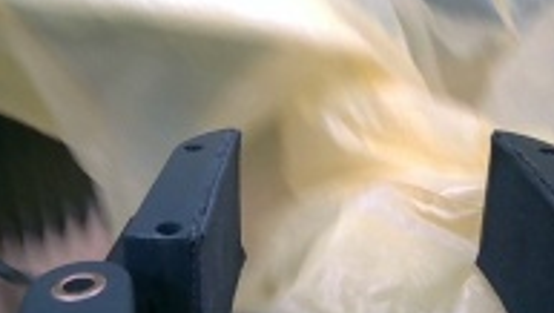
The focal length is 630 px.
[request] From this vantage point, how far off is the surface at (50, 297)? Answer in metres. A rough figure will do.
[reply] 0.07
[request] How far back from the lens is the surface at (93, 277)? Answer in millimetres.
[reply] 71
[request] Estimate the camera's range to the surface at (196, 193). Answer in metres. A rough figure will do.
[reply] 0.08
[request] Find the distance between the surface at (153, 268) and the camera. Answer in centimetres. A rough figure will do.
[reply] 7
